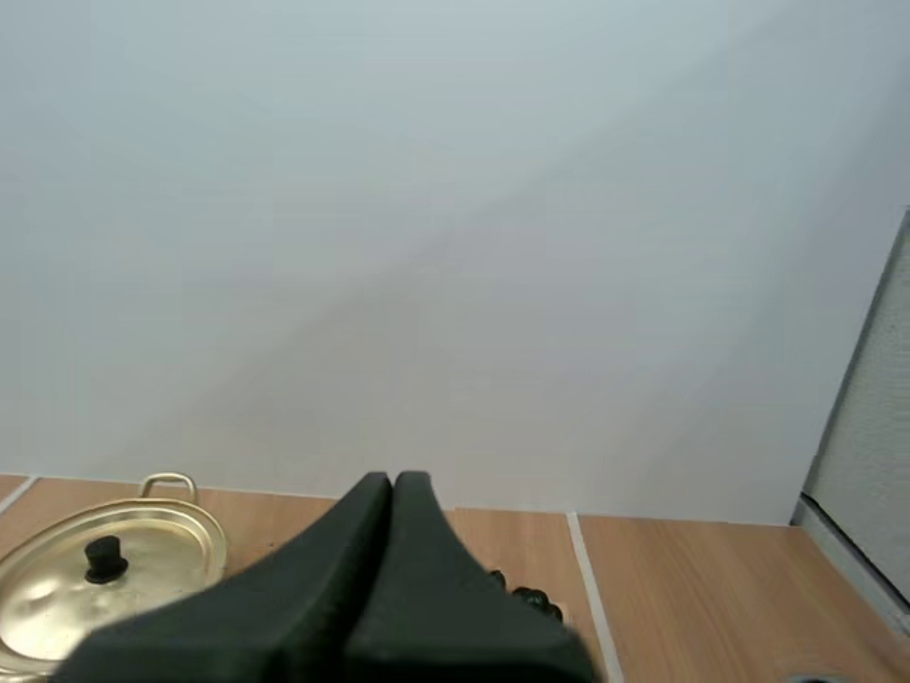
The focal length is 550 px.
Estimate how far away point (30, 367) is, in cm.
56.5
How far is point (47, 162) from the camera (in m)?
0.482
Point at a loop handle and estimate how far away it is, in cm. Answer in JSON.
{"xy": [168, 484], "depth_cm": 62.4}
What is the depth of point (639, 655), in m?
0.463
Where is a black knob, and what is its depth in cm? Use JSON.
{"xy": [104, 558], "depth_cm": 40.2}
